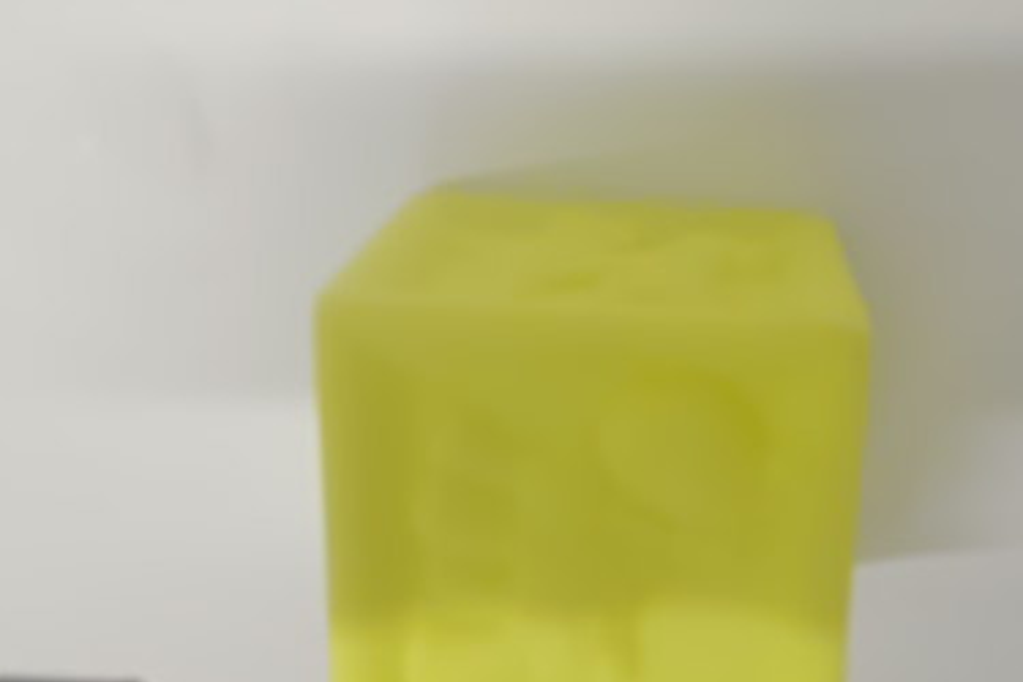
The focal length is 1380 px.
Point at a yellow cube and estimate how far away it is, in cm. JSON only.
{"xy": [593, 402], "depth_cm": 13.9}
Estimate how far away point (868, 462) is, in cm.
19.2
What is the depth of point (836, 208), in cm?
18.1
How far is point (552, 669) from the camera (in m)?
0.15
